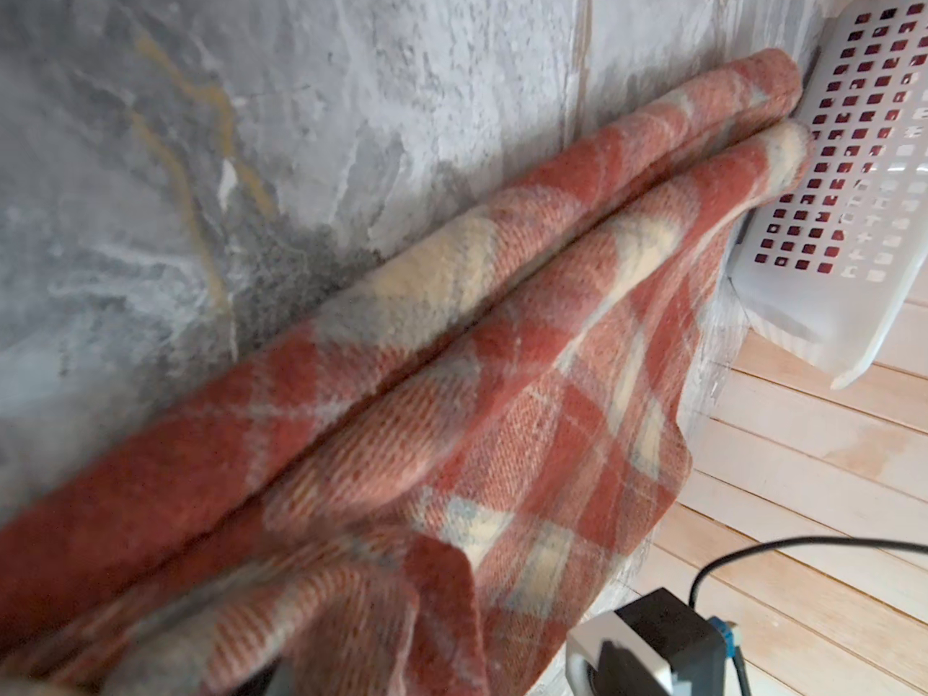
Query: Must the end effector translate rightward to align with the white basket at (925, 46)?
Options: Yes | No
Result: Yes
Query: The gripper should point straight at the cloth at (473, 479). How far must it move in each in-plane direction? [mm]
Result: Right by 8 millimeters and up by 5 millimeters.
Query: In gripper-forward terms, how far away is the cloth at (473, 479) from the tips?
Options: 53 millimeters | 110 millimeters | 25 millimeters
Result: 53 millimeters
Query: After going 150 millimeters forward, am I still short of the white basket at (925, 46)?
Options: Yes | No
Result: Yes
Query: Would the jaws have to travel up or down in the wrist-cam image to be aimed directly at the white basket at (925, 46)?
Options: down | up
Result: up
